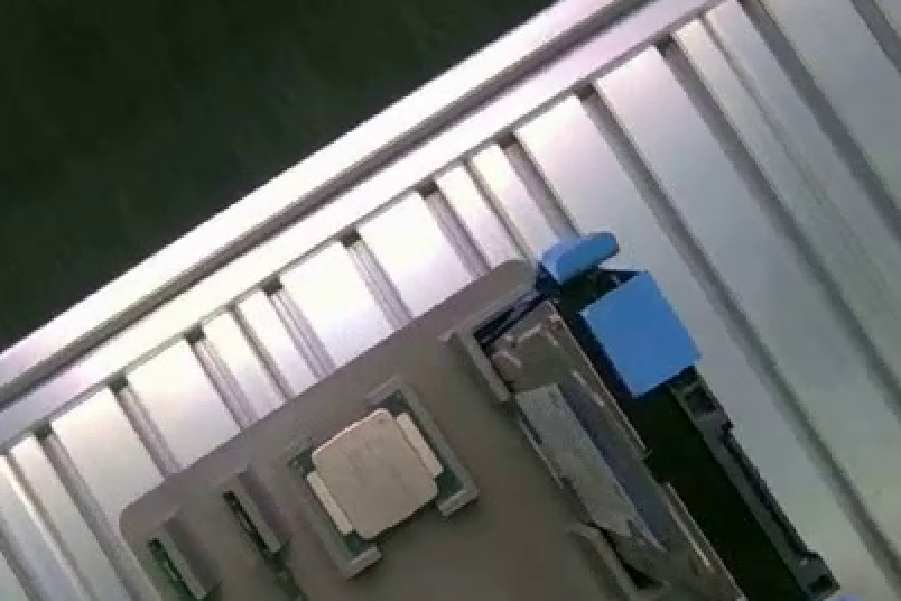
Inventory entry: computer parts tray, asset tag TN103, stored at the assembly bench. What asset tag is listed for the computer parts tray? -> TN103
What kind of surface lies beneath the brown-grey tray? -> A ridged, silvery metallic surface
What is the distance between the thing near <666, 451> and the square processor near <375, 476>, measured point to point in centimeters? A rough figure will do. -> 15 cm
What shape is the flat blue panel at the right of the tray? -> The blue panel is roughly square.
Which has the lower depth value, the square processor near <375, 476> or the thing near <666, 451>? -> the thing near <666, 451>
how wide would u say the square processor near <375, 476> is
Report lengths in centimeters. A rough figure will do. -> 5 cm
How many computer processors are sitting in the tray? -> There is one processor.
